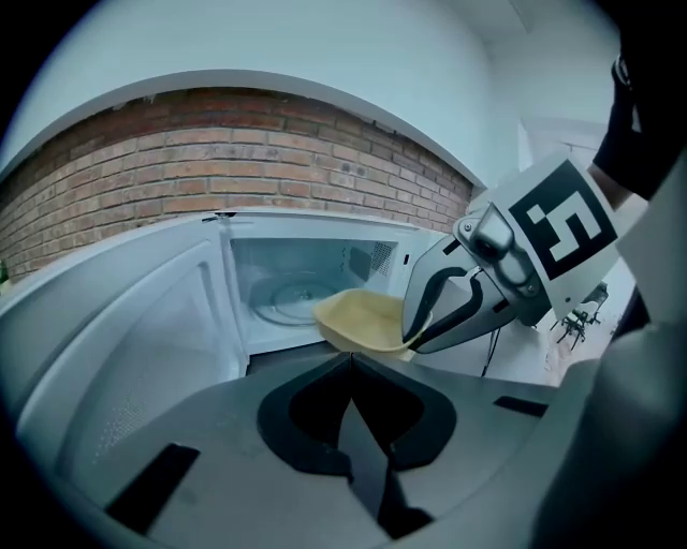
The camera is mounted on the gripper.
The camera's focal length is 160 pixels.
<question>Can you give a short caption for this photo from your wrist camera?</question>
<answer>Gripper holding a yellow bowl by an open microwave</answer>
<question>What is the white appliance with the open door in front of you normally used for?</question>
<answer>Heating food</answer>
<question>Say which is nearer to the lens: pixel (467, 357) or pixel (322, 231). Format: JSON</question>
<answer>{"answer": "pixel (322, 231)"}</answer>
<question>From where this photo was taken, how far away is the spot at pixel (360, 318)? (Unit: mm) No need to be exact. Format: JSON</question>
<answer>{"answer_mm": 257}</answer>
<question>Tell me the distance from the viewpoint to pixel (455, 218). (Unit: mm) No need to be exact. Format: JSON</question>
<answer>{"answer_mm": 1046}</answer>
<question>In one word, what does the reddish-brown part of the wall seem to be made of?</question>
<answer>Brick</answer>
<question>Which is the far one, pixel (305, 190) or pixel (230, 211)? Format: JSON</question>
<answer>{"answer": "pixel (305, 190)"}</answer>
